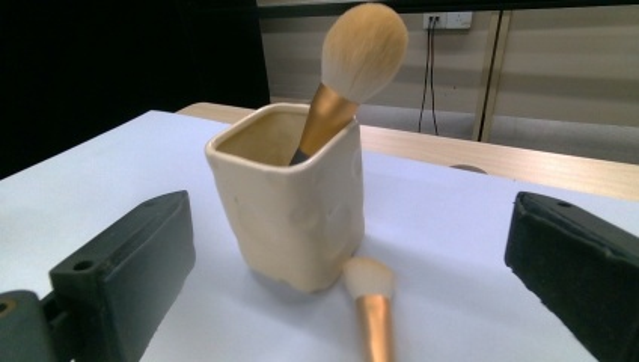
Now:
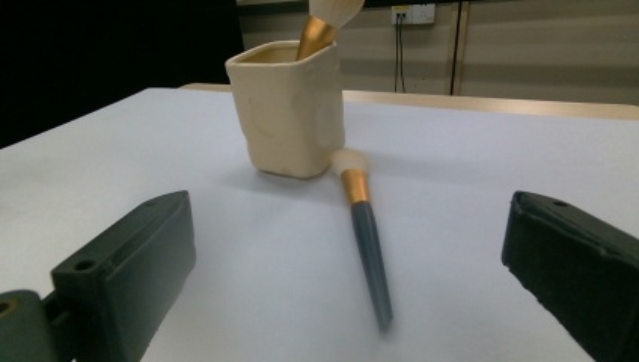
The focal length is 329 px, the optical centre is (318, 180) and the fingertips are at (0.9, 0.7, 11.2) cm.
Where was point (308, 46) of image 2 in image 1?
[318, 125]
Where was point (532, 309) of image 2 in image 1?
out of view
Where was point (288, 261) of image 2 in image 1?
out of view
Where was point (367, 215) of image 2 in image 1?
out of view
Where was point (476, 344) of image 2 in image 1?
out of view
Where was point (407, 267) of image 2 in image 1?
out of view
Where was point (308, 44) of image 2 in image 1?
[318, 122]
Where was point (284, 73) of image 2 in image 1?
[278, 181]
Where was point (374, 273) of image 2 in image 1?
out of view
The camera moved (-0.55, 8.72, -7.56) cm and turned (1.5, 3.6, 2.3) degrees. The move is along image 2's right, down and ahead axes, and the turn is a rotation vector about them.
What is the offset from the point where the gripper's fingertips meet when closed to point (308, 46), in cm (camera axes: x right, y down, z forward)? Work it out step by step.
In image 1: (318, 125)
Lens distortion: small
Corrected for the turn = (318, 125) rotated by (-1.5, -3.6, -2.3) degrees = (295, 134)
Disparity in y = 134 - 46 = 88 px
Pixels from centre = 134 - 180 = -46 px
Depth = (focal length · move down - pixels from centre · move ahead) / disparity = (329 · 8.72 - (-46) · (-7.56)) / 88 = (2868.88 - 347.76) / 88 = 2521.12 / 88 = 28.6 cm
Right of the camera = (x - centre x) · depth / focal length = (308 - 318) · 28.6 / 329 = -0.9 cm
Down from the camera = (y - centre y) · depth / focal length = (46 - 180) · 28.6 / 329 = -11.6 cm
Offset = (right, down, depth) - fingertips = (-0.9, -11.6, 28.6) - (0.9, 0.7, 11.2) = (-1.8, -12.3, 17.4) cm
Between the fingers? no
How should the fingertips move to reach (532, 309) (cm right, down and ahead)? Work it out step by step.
In image 1: out of view, so can't triangulate
Depth ≈ 17.3 cm
Right of the camera ≈ 11.4 cm
Down from the camera ≈ 6.9 cm
Offset = (right, down, depth) - fingertips = (11.4, 6.9, 17.3) - (0.9, 0.7, 11.2) = (10.5, 6.2, 6.1) cm
Between the fingers? no
